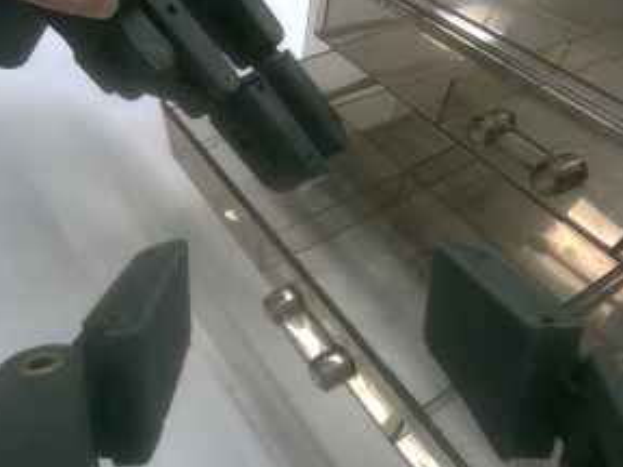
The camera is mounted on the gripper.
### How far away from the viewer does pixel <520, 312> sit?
~7.7 cm

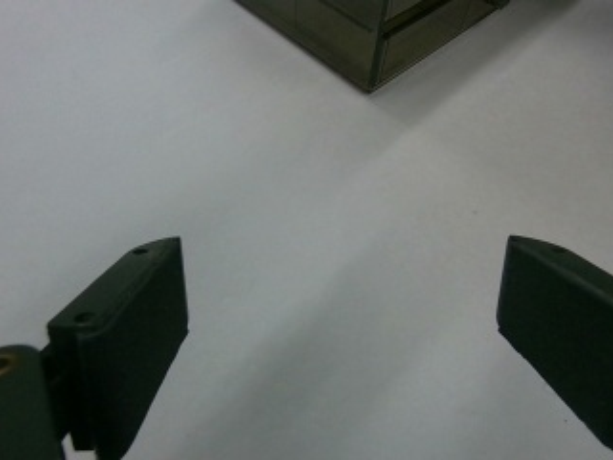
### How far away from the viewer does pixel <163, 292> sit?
~8.1 cm

